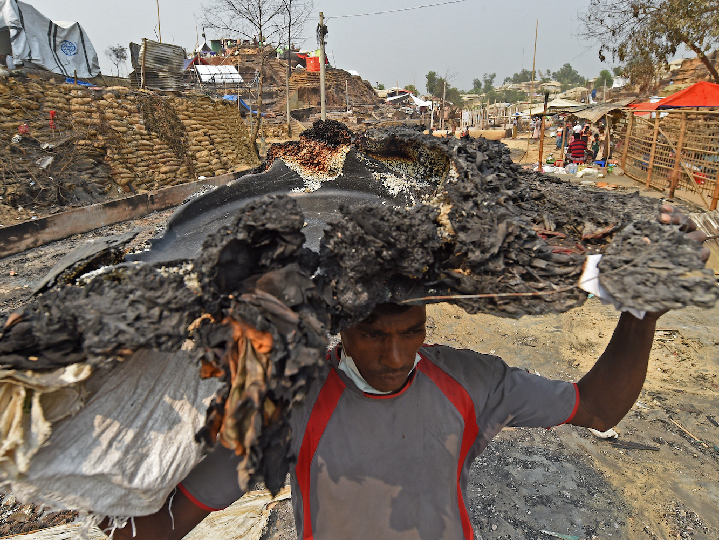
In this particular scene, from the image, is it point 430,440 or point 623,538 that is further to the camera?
point 623,538

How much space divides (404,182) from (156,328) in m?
0.91

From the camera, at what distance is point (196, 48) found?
20919 mm

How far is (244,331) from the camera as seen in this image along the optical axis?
0.64 metres

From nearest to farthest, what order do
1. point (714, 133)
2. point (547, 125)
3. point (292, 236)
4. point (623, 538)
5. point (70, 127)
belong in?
1. point (292, 236)
2. point (623, 538)
3. point (714, 133)
4. point (70, 127)
5. point (547, 125)

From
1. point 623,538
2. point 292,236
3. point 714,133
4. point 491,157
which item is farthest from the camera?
point 714,133

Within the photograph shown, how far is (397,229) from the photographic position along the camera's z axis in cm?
85

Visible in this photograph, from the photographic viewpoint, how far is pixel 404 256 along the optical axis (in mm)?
853

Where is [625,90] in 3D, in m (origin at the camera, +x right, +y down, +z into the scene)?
(18.22, -12.32, 27.03)

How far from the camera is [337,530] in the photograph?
1.16 meters

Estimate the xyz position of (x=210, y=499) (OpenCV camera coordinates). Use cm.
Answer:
(-40, 61, 101)

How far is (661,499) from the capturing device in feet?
8.39

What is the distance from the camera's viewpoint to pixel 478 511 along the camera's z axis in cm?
254

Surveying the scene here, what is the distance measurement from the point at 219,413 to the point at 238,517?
7.01ft

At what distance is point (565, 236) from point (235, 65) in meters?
35.0

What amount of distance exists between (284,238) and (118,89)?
13.2m

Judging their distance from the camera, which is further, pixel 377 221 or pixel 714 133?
pixel 714 133

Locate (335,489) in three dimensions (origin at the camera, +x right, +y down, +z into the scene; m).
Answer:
(-0.07, 0.68, 1.19)

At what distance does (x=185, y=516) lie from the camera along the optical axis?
101cm

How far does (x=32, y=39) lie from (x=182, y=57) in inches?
197

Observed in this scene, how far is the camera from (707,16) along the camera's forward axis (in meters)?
11.3

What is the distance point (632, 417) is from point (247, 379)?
3.69 meters

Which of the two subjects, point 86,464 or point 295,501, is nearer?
point 86,464
